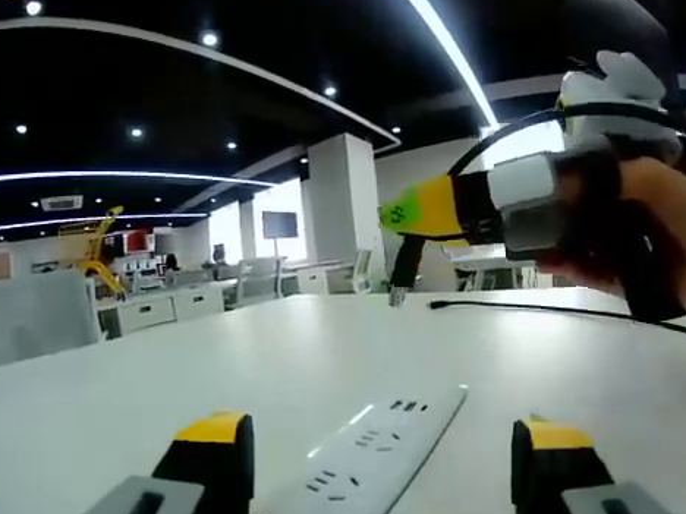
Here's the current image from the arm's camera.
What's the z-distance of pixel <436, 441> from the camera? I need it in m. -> 0.15 m
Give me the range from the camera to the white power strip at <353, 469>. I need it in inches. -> 5 in
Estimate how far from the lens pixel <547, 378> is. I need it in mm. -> 188 mm
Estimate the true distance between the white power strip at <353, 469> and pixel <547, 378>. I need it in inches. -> 6 in
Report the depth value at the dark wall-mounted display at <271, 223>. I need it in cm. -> 392 cm
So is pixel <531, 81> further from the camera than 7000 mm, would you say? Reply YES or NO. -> NO
